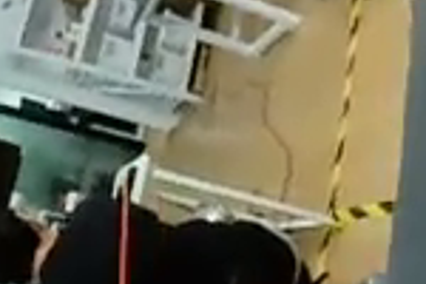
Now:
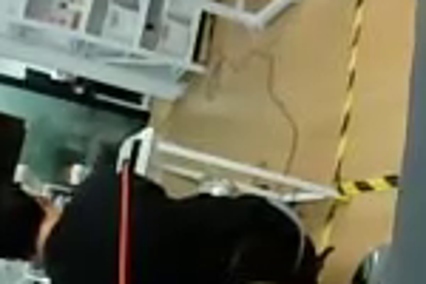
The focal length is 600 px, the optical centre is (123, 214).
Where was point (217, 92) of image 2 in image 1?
[212, 121]
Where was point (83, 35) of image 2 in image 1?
[79, 64]
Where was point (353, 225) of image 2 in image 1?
[348, 252]
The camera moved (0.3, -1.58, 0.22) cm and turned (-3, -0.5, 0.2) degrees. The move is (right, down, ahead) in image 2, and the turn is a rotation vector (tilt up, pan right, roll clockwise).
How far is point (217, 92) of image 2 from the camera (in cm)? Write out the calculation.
Match in image 1: (212, 121)
Lens distortion: small
Without the rotation = (212, 121) rotated by (3, 0.5, -0.2) degrees = (218, 88)
Shift in y = 88 - 92 = -4 px, too small to triangulate
Estimated depth ~ 399.0 cm
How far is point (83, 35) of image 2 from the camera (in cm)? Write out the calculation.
Match in image 1: (79, 64)
Lens distortion: too large to triangulate
Estimated depth ~ 445.1 cm
